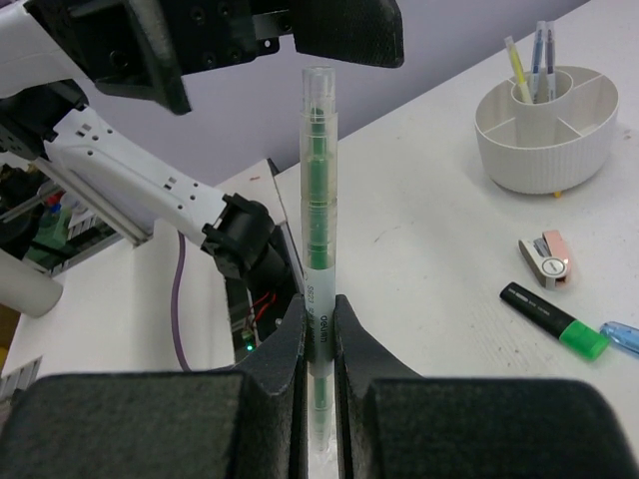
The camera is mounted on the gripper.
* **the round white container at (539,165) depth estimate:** 43.4 centimetres.
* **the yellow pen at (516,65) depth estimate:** 44.2 centimetres.
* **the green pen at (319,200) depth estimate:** 10.0 centimetres.
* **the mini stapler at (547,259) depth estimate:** 41.1 centimetres.
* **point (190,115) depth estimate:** 67.8 centimetres.
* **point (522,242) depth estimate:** 43.6 centimetres.
